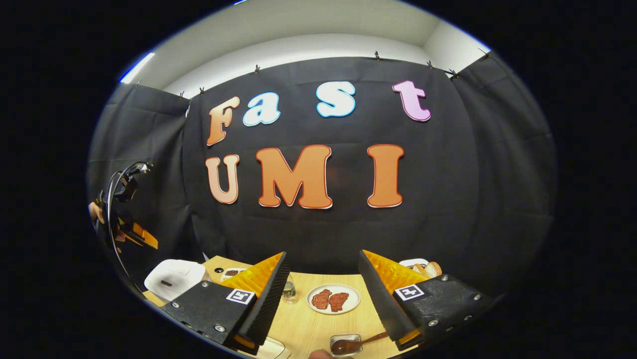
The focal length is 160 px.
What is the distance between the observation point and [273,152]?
731mm

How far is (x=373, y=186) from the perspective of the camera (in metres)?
0.668

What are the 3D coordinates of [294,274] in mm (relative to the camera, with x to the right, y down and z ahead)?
(-120, 508, 657)

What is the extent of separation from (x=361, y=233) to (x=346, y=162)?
37.7cm

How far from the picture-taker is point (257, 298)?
2.71 inches

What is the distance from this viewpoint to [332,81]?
0.668 metres

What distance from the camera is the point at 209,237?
3.100 feet

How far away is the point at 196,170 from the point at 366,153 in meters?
1.112

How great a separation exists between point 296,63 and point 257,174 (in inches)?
31.20

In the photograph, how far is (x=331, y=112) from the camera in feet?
2.228

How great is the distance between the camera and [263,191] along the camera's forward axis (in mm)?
764

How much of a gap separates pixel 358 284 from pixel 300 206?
1.600 ft

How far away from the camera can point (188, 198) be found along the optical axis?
3.013 ft

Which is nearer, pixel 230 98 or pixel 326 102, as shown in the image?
pixel 326 102

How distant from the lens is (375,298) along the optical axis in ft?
0.261

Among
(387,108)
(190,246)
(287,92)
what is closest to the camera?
(387,108)

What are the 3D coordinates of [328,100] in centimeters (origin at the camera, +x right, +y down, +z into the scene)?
(4.2, -45.0, 67.8)

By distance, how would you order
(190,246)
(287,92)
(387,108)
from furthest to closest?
1. (190,246)
2. (287,92)
3. (387,108)

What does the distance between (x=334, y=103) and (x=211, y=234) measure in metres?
1.252

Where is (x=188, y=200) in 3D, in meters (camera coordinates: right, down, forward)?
(-1.010, 0.147, 0.916)

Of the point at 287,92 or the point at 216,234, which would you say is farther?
the point at 216,234

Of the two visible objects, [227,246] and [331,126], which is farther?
[227,246]

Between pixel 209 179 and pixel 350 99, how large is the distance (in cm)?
98.9
